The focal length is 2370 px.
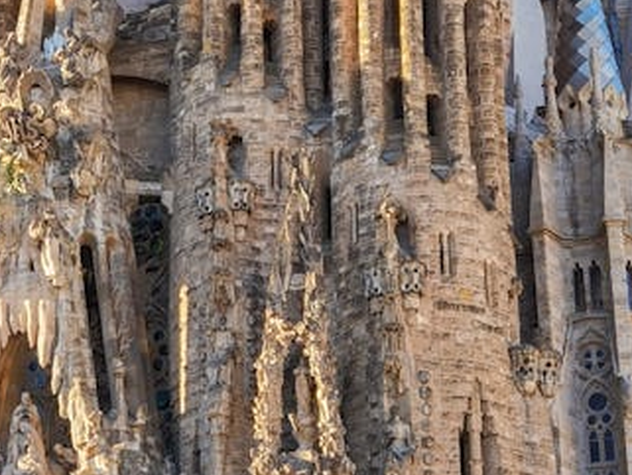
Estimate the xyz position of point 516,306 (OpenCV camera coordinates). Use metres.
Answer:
(2.30, 0.79, 27.39)

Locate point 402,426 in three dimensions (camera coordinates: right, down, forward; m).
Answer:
(0.91, 1.99, 25.12)

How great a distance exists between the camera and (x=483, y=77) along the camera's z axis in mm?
28312

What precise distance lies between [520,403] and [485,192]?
8.47 feet

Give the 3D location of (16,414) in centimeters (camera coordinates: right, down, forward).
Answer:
(-330, 196, 2603)

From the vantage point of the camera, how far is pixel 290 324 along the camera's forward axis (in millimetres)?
25712

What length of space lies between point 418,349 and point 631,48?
36.8ft

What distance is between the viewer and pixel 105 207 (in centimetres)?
2727

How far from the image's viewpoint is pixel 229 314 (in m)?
26.5

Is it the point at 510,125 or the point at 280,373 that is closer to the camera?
the point at 280,373

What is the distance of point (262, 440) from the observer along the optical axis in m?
25.0

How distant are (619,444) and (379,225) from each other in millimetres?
4396

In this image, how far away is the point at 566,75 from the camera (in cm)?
3388

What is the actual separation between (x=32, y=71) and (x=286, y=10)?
319cm

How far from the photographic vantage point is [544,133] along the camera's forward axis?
3059 centimetres

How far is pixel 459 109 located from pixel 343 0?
204cm

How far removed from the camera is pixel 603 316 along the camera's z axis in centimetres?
2926

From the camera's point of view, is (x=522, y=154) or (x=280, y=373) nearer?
(x=280, y=373)

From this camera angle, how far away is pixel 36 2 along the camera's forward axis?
28413mm

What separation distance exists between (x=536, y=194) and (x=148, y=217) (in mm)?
4786
